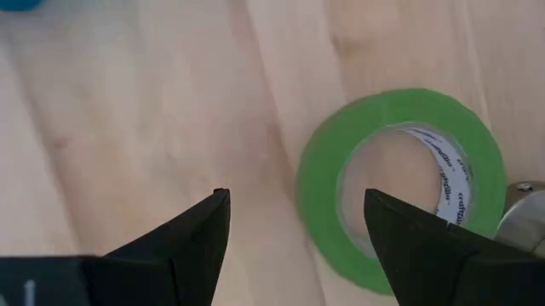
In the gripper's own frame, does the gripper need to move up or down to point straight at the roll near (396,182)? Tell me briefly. You'd move down.
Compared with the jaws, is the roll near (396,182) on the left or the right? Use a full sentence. With the gripper as reference, the roll near (396,182) sits to the right.
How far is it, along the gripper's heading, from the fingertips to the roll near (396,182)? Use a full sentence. For the fingertips to be even with the roll near (396,182), the arm must advance 6.9 cm.
